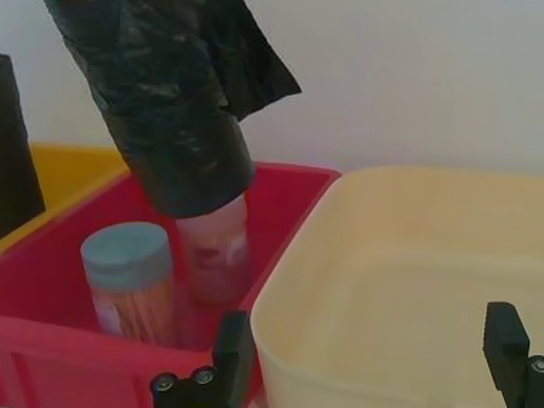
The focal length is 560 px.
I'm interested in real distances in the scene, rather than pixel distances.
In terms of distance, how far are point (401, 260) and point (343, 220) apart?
0.197 ft

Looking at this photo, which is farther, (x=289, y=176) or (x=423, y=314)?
(x=289, y=176)

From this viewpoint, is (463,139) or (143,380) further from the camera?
(463,139)

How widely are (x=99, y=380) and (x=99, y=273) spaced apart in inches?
2.38

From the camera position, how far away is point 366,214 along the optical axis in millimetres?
438

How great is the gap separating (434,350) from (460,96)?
0.219 meters

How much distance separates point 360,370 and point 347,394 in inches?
4.99

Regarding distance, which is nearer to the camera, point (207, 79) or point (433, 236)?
point (207, 79)

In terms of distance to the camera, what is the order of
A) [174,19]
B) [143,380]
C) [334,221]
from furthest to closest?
[334,221], [143,380], [174,19]

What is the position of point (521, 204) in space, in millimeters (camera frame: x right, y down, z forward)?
(185, 1, 397)

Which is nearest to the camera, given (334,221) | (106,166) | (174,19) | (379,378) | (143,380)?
(174,19)

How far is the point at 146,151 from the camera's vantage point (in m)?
0.196

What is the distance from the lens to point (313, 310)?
376 millimetres

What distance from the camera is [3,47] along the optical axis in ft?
1.921

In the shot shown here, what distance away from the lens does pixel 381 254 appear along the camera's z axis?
445 mm

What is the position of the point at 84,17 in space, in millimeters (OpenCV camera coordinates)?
(-54, -55, 172)

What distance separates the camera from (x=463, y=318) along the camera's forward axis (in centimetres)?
37.1

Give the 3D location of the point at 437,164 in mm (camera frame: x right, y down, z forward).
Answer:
(146, -35, 481)

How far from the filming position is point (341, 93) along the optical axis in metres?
0.489

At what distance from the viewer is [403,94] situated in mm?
471

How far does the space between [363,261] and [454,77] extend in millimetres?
170

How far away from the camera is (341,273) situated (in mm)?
422

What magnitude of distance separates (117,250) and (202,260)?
76mm
